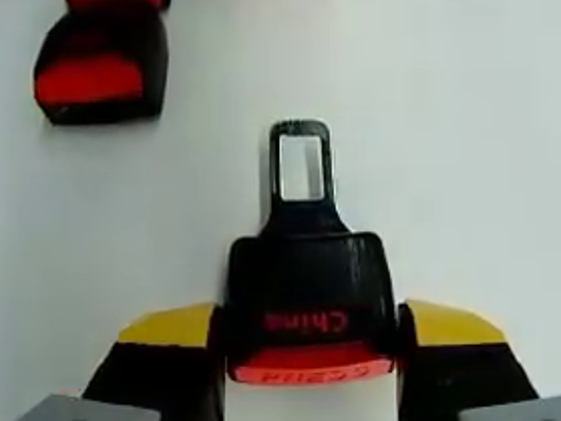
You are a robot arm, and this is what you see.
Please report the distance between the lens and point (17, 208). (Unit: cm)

15.3

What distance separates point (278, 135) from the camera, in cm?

15.5

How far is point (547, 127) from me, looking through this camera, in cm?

16.5

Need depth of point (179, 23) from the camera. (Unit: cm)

17.8

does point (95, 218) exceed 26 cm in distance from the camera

No.

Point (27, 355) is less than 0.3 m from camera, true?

Yes.

